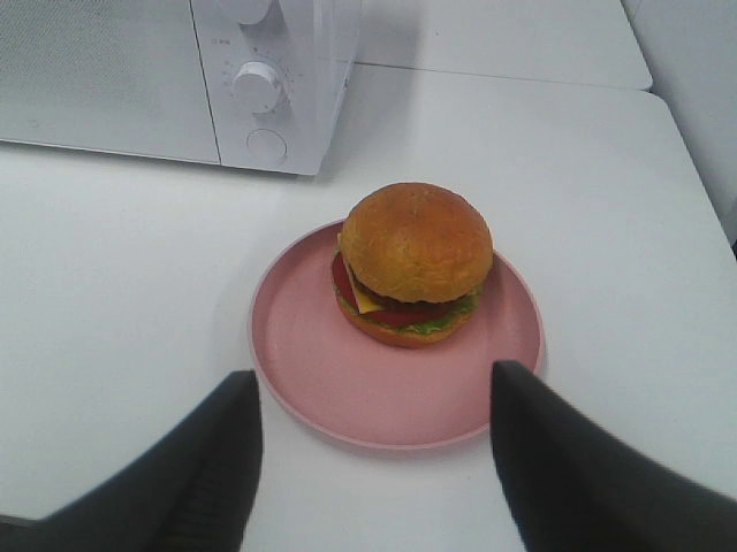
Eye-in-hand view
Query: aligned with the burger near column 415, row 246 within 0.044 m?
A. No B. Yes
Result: A. No
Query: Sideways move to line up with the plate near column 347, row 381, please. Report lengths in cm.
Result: Left by 1.0 cm
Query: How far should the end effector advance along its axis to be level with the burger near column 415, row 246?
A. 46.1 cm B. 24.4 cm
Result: B. 24.4 cm
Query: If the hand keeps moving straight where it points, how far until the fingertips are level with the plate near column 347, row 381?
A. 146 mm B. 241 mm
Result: B. 241 mm
